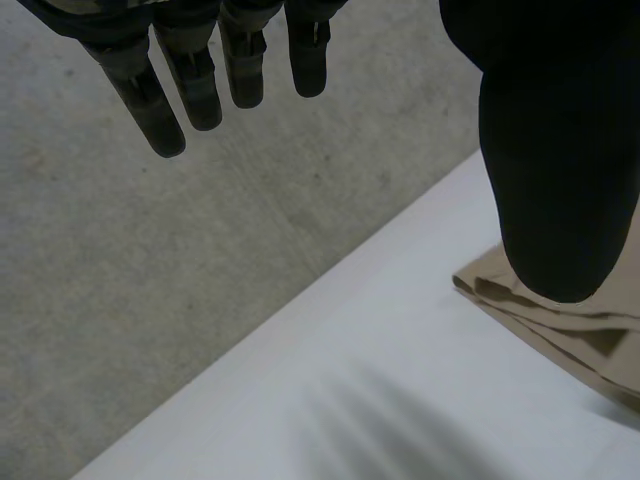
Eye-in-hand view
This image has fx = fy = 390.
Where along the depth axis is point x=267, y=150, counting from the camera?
68.0 centimeters

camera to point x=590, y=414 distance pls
21.2 centimeters

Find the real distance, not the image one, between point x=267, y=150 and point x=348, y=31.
27.7 centimeters

